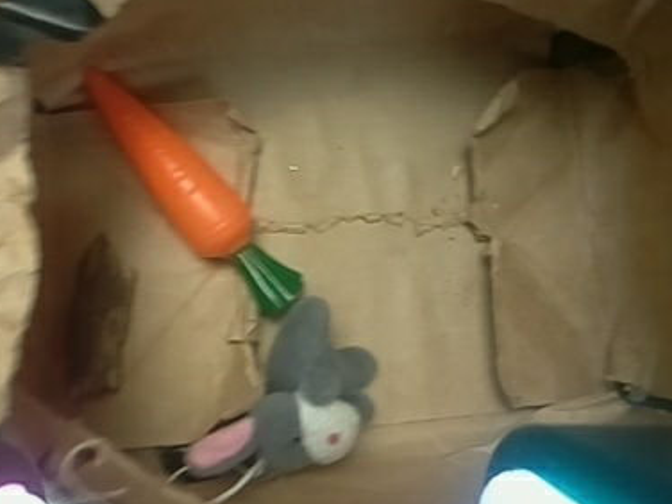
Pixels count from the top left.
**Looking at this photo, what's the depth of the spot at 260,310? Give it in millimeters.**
252 mm.

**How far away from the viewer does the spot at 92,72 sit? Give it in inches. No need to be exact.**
10 in.

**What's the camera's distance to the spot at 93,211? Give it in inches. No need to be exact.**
10 in.

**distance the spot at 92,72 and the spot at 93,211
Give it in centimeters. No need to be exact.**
6 cm.

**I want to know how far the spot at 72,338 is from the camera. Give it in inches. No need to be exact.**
9 in.

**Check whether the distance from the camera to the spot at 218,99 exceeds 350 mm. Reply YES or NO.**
NO.

